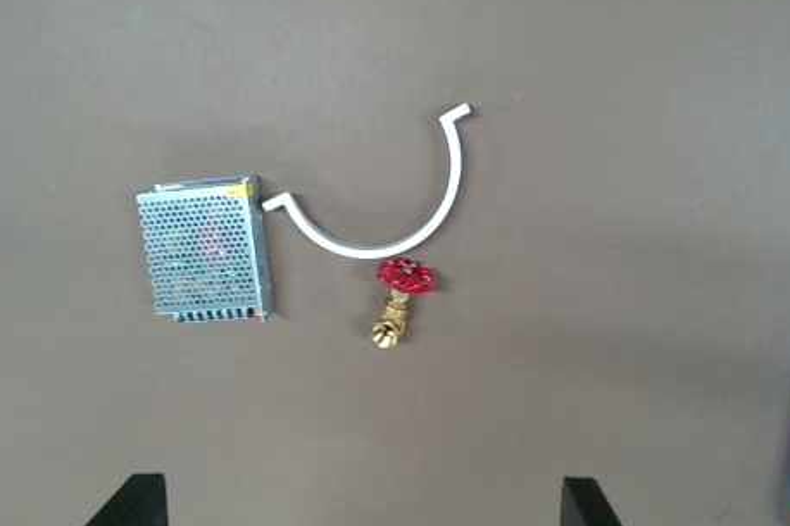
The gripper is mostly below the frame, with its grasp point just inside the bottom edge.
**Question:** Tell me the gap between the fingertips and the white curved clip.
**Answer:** about 43.6cm

